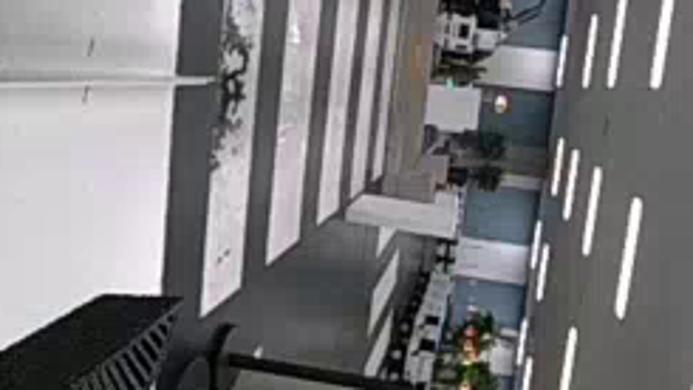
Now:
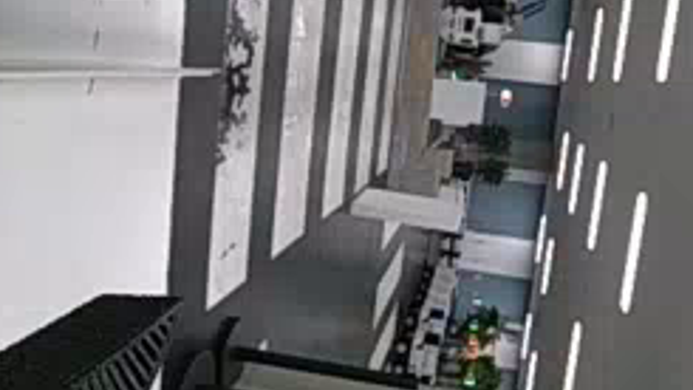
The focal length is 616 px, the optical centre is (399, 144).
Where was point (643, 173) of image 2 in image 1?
[638, 179]
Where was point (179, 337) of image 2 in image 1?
[174, 343]
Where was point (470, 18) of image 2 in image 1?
[465, 24]
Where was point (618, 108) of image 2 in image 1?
[612, 114]
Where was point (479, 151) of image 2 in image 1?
[474, 156]
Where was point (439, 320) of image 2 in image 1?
[435, 326]
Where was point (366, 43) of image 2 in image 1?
[361, 50]
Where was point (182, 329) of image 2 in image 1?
[177, 335]
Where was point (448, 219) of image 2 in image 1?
[443, 224]
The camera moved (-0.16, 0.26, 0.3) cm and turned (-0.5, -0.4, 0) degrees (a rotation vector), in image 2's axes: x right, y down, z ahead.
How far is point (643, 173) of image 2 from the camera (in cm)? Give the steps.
Same point in image 1: (638, 179)
Lens distortion: small
Corrected for the turn = (638, 179) rotated by (0.5, 0.4, 0) degrees = (643, 174)
Disparity in y = 174 - 173 = 1 px, too small to triangulate
Depth by eye ≈ 640.4 cm
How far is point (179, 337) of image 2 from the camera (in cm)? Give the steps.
Same point in image 1: (174, 343)
Lens distortion: small
Corrected for the turn = (174, 343) rotated by (0.5, 0.4, 0) degrees = (179, 337)
Disparity in x = 179 - 179 = 0 px, too small to triangulate
Depth by eye ≈ 232.7 cm
